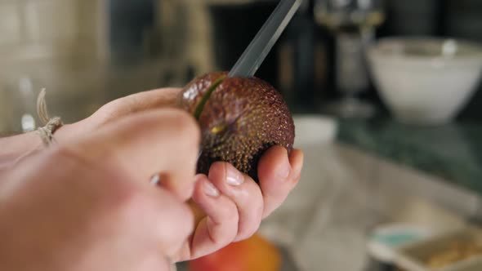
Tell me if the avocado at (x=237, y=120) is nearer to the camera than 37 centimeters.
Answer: nope
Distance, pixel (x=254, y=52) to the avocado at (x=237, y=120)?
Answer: 3.9 centimeters
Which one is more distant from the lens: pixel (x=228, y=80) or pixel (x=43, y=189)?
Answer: pixel (x=228, y=80)
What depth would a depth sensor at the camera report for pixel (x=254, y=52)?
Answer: 47.0 centimeters
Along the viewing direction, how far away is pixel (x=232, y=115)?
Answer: 46.2 centimeters
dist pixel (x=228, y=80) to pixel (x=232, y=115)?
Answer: 2.2 centimeters
